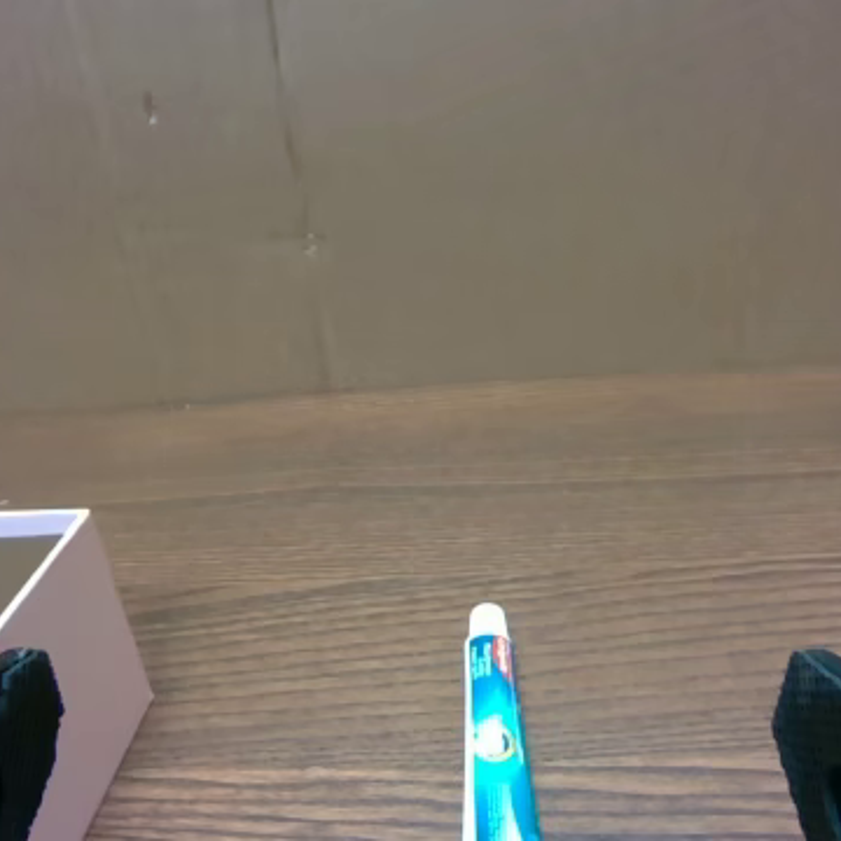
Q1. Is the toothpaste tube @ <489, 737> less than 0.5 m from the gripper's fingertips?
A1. yes

